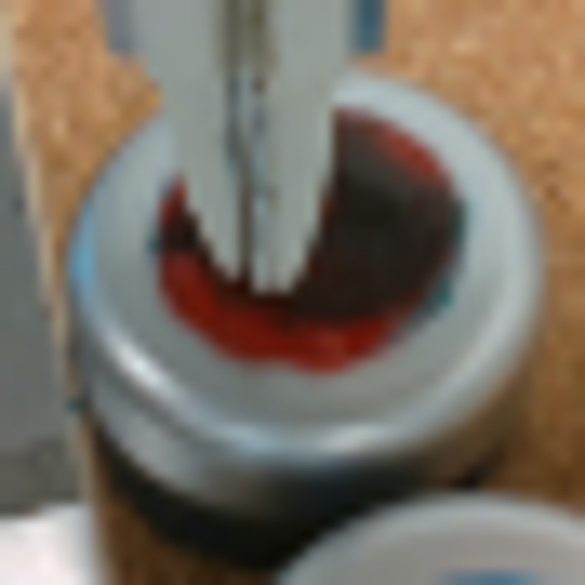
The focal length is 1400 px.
The distance from the camera to point (378, 405) is 18.0 cm.
Checking point (485, 59) against point (525, 206), the one with less depth is point (525, 206).
The camera sees point (152, 299) at a depth of 18.6 cm.
Of the two, point (73, 378) and point (485, 6), the farther is point (485, 6).
The image puts point (378, 339) at a depth of 18.1 cm.
The actual distance between point (485, 59) and point (378, 405) is close to 10.5 cm.
